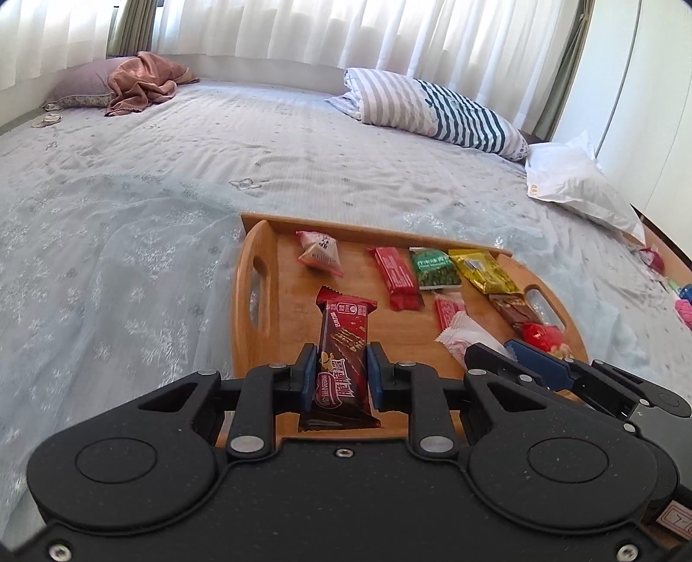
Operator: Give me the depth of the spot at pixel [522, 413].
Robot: Maybe 65 mm.
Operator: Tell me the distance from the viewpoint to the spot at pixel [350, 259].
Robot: Looks like 350 mm.
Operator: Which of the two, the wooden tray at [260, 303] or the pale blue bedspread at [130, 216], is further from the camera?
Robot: That would be the pale blue bedspread.
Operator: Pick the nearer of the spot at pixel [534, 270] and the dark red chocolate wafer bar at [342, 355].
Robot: Looks like the dark red chocolate wafer bar at [342, 355].
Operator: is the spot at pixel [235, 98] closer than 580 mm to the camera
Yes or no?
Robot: no
